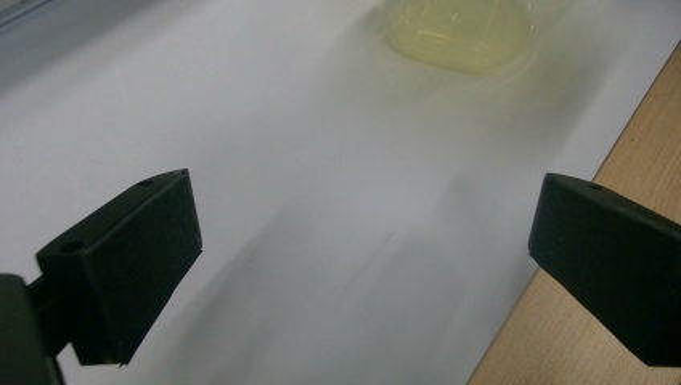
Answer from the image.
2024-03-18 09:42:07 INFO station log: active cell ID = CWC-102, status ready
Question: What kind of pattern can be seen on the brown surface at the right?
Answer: It has a fine, light wood grain.

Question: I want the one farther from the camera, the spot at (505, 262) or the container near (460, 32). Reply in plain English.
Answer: Out of the spot at (505, 262) and the container near (460, 32), the one further from the camera is the container near (460, 32).

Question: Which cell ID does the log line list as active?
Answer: The active cell ID is CWC-102.

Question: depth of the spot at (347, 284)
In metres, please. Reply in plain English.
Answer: The spot at (347, 284) lies at roughly 0.117 metres from the camera.

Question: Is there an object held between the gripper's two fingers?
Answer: No, the space between the fingers is empty.

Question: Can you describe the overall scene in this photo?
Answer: Two dark gripper fingers reach in from the left and right sides over a plain white surface. A see-through, yellowish-green object sits near the top, partly cut off by the frame. Light brown wood shows along the right side.

